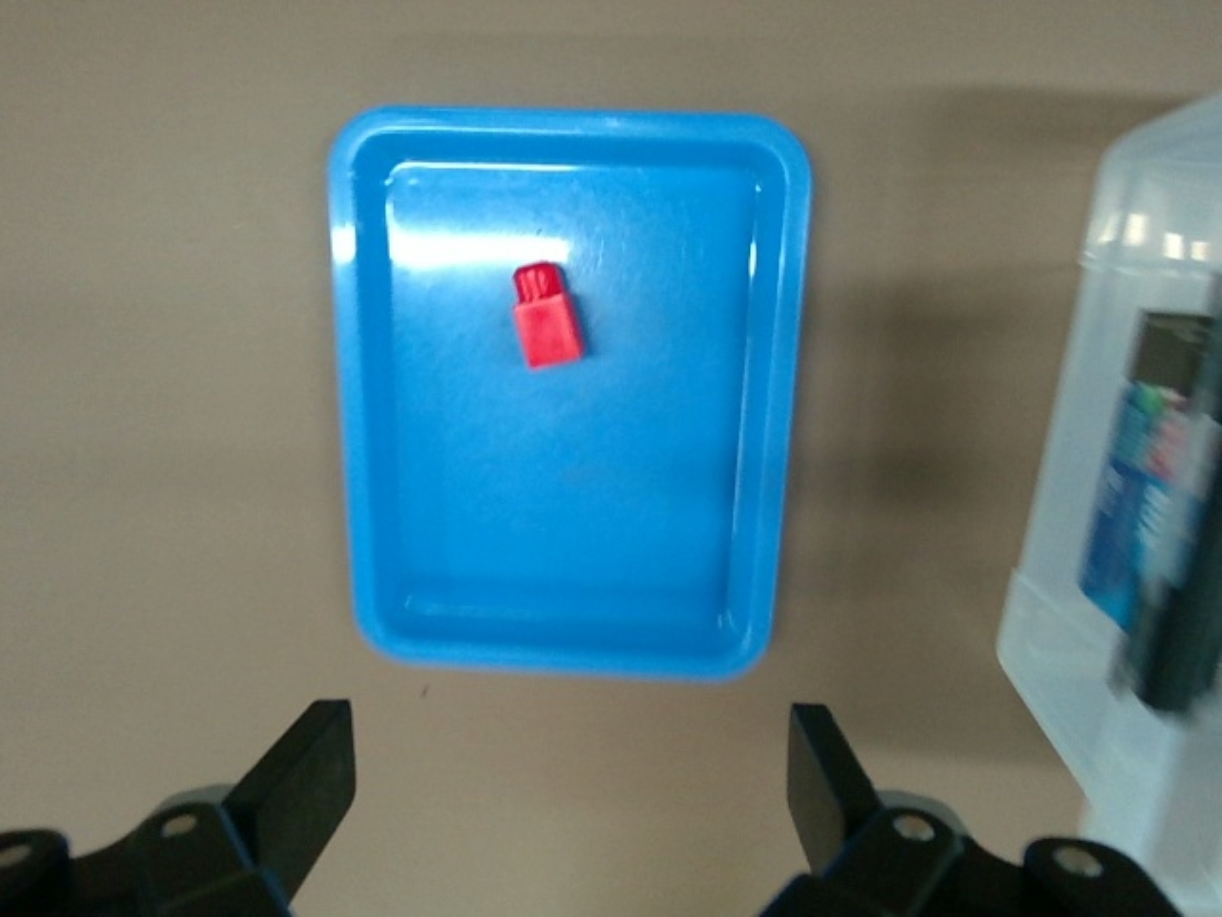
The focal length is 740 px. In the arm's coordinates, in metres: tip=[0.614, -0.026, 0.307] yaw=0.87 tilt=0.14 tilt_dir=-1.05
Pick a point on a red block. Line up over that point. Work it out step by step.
Red block: at (548, 318)
Where the gripper would land: (622, 460)
Error right in the image ≈ -0.039 m
Error up in the image ≈ 0.088 m
Image right, in the arm's axes = (cos(yaw), sin(yaw)) = (cos(0.87), sin(0.87)) = (0.645, 0.764)
Image up, in the arm's axes = (-sin(yaw), cos(yaw)) = (-0.764, 0.645)
Move = error right * image right + error up * image up = -0.039 * (0.645, 0.764) + 0.088 * (-0.764, 0.645) = (-0.092, 0.027) m
New position = tip + move = (0.614, -0.026) + (-0.092, 0.027) = (0.522, 0.001) m
Distance to move = sqrt((-0.092)^2 + 0.027^2) = 0.096 m
Lined up before moving (within 0.02 m)? 0.096 >= 0.02, so no
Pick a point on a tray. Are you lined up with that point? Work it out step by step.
Tray: at (571, 497)
Where the gripper would land: (622, 460)
Error right in the image ≈ -0.033 m
Error up in the image ≈ -0.024 m
Image right, in the arm's axes = (cos(yaw), sin(yaw)) = (cos(0.87), sin(0.87)) = (0.645, 0.764)
Image up, in the arm's axes = (-sin(yaw), cos(yaw)) = (-0.764, 0.645)
Move = error right * image right + error up * image up = -0.033 * (0.645, 0.764) + (-0.024) * (-0.764, 0.645) = (-0.003, -0.041) m
New position = tip + move = (0.614, -0.026) + (-0.003, -0.041) = (0.611, -0.067) m
Distance to move = sqrt((-0.003)^2 + (-0.041)^2) = 0.041 m
Lined up (within 0.02 m)? 0.041 >= 0.02, so no
